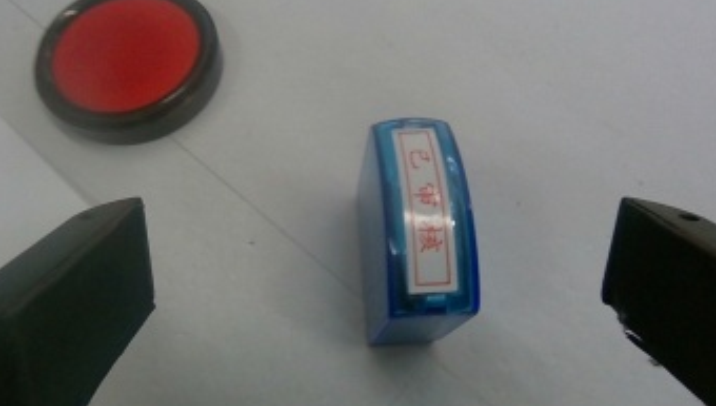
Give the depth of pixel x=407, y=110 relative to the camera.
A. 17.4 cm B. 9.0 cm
A
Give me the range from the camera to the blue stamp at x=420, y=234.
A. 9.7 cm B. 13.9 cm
A
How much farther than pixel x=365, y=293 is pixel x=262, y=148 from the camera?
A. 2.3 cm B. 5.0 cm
A
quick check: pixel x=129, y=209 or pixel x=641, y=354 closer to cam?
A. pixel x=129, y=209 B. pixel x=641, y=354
A
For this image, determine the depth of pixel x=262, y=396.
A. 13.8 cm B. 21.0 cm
A
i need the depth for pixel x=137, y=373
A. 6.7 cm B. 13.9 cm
B
